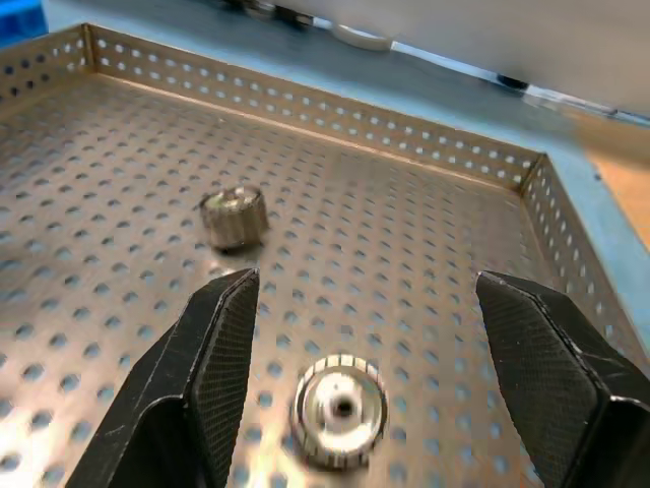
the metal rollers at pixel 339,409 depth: 15.1 centimetres
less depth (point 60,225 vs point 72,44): Point 60,225
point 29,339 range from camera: 15.8 centimetres
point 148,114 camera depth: 30.5 centimetres
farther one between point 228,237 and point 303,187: Point 303,187
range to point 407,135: 33.8 centimetres
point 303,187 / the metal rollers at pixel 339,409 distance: 16.4 centimetres
